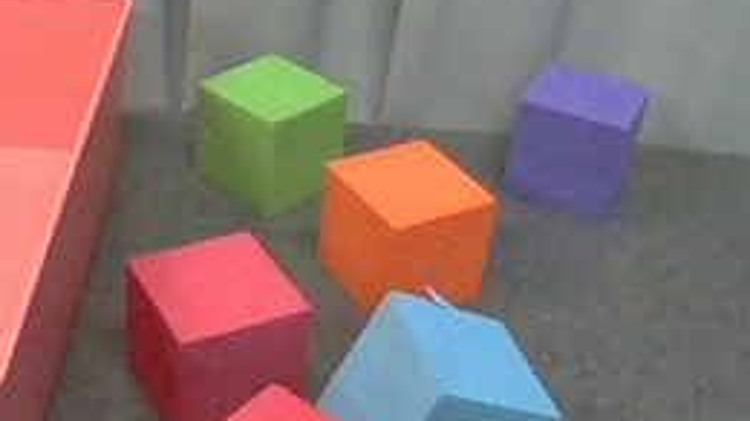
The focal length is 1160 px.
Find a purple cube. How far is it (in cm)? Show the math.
Pixel: (581, 119)
Edges: (555, 206), (591, 72)
Apparent span = sqrt((591 - 555)^2 + (206 - 72)^2) = 139 px
Physical span: about 7.9 cm
Depth = focal length * physical span / apparent span = 1160 * 7.9 / 139 = 65.9 cm
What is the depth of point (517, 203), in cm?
66.4
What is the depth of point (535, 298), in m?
0.589
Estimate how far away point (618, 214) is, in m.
0.659
